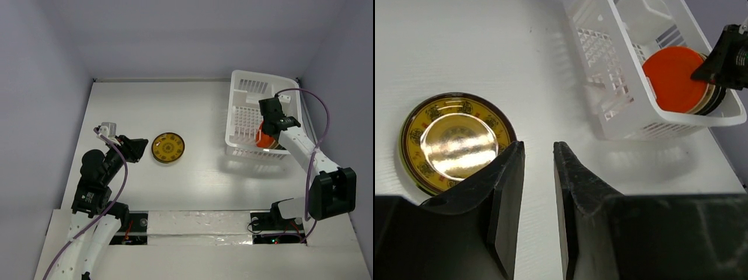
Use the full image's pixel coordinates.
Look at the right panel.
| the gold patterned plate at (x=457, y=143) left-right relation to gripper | Left. |
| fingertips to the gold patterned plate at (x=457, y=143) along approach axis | 13.3 centimetres. |
